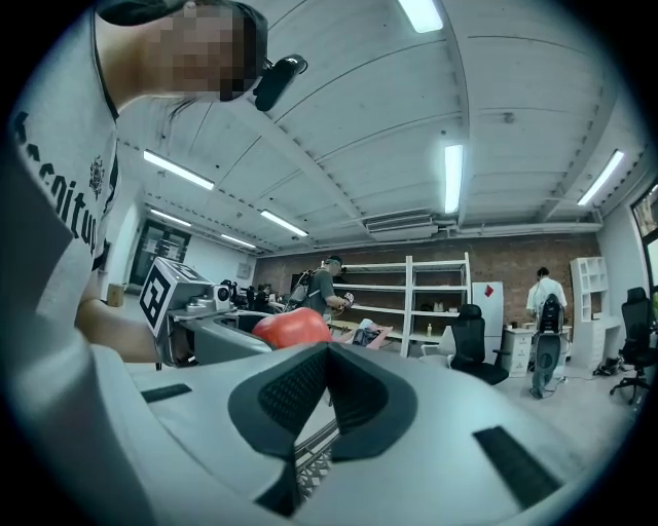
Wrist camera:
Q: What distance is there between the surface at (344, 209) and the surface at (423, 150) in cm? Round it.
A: I get 135 cm.
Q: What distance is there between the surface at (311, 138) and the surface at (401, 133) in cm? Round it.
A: I get 91 cm.
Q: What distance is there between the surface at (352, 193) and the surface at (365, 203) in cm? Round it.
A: I get 33 cm.
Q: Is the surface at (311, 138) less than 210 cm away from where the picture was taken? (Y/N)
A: Y
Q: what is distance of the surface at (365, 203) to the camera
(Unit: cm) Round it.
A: 241 cm.
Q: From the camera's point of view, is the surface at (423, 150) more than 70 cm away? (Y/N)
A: Y
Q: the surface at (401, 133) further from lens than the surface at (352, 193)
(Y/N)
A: N
